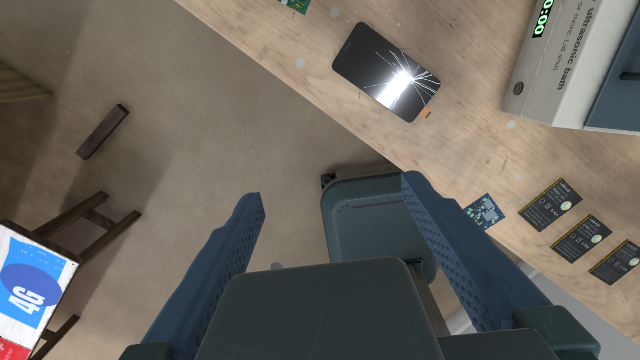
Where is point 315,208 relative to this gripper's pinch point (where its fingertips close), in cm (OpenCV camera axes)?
(-2.8, 13.0, 123.3)

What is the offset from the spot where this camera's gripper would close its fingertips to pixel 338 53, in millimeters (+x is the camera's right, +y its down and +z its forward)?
(19, -184, 231)

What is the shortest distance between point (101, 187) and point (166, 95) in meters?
0.581

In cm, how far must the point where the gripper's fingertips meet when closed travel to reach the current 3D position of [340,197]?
94.4

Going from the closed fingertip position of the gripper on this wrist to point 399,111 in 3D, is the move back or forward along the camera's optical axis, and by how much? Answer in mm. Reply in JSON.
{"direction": "forward", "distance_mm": 260}

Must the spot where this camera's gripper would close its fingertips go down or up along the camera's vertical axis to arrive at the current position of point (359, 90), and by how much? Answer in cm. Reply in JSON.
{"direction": "up", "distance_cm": 13.9}

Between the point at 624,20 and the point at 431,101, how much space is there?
0.201m

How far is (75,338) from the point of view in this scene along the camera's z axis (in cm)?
176.7

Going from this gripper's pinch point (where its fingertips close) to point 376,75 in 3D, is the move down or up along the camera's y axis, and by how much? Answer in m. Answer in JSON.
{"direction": "up", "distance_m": 0.157}

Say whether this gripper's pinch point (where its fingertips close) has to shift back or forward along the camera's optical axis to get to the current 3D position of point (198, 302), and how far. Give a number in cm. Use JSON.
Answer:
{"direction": "back", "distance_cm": 7.7}

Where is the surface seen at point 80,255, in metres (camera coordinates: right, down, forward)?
(-0.906, 0.286, 1.090)

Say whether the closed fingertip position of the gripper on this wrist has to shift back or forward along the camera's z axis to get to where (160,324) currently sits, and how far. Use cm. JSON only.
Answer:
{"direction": "back", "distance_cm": 8.4}

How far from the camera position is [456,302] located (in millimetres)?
1622

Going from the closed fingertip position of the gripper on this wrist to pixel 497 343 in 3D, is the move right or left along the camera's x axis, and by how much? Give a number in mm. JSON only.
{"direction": "right", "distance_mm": 27}

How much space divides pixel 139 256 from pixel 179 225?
31.4 cm

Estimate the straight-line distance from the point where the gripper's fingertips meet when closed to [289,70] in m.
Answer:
0.298

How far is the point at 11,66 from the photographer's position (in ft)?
3.824

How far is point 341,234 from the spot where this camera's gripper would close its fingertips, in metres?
1.008

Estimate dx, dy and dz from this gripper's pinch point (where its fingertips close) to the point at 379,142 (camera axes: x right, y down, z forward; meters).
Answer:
(0.087, -0.067, 0.282)

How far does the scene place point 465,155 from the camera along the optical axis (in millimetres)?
457
